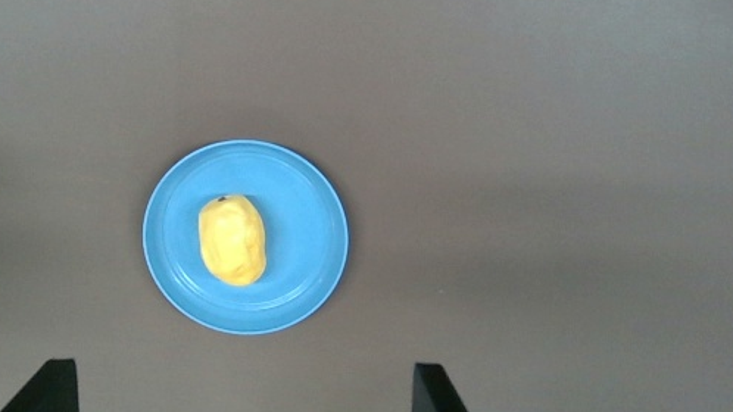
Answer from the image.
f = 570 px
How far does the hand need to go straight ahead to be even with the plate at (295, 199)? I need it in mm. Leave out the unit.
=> 394
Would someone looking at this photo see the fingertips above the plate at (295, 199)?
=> no
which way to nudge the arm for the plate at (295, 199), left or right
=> right
